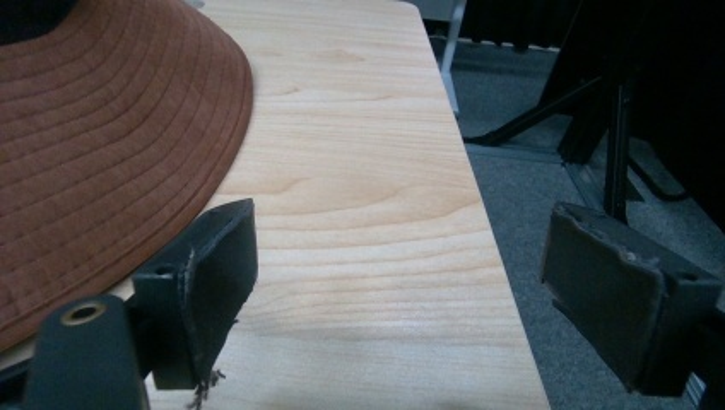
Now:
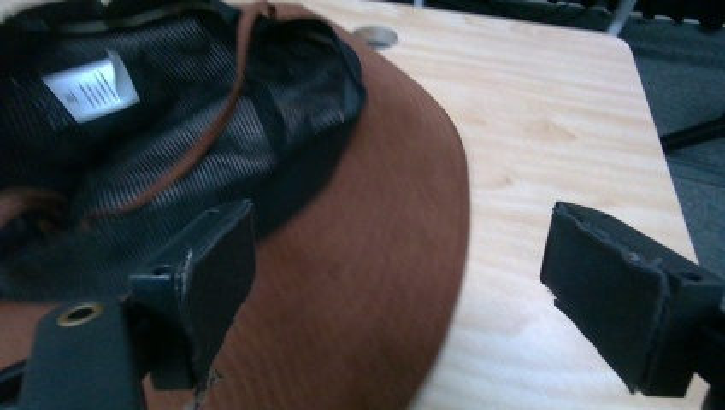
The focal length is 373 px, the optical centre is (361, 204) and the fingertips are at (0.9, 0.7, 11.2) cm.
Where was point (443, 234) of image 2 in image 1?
[217, 126]
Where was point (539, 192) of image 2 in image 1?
[326, 94]
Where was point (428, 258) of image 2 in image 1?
[193, 142]
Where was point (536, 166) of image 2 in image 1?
[325, 78]
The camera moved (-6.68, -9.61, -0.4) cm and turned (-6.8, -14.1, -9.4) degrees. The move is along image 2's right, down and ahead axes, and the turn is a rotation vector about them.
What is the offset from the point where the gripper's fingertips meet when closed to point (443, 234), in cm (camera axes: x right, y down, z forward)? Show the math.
Same point in image 1: (217, 126)
Lens distortion: small
Corrected for the turn = (217, 126) rotated by (6.8, 14.1, 9.4) degrees = (329, 69)
Parallax in y = 69 - 234 = -165 px
Pixels from centre = 69 - 204 = -135 px
Depth = (focal length * move down - pixels from centre * move ahead) / parallax = (373 * (-9.61) - (-135) * (-0.4)) / (-165) = (-3584.53 - 54) / (-165) = -3638.53 / (-165) = 22.1 cm
Right of the camera = (x - centre x) * depth / focal length = (443 - 361) * 22.1 / 373 = 4.9 cm
Down from the camera = (y - centre y) * depth / focal length = (234 - 204) * 22.1 / 373 = 1.8 cm
Offset = (right, down, depth) - fingertips = (4.9, 1.8, 22.1) - (0.9, 0.7, 11.2) = (4.0, 1.1, 10.9) cm
Would the fingertips close on that exact spot? no
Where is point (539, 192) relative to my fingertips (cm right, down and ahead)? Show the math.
Same point in image 1: (326, 94)
Lens distortion: small
Corrected for the turn = (326, 94) rotated by (6.8, 14.1, 9.4) degrees = (442, 45)
Parallax in y = 45 - 192 = -147 px
Pixels from centre = 45 - 204 = -159 px
Depth = (focal length * move down - pixels from centre * move ahead) / parallax = (373 * (-9.61) - (-159) * (-0.4)) / (-147) = (-3584.53 - 63.6) / (-147) = -3648.13 / (-147) = 24.8 cm
Right of the camera = (x - centre x) * depth / focal length = (539 - 361) * 24.8 / 373 = 11.8 cm
Down from the camera = (y - centre y) * depth / focal length = (192 - 204) * 24.8 / 373 = -0.8 cm
Offset = (right, down, depth) - fingertips = (11.8, -0.8, 24.8) - (0.9, 0.7, 11.2) = (10.9, -1.5, 13.6) cm
Would the fingertips close on that exact spot? no
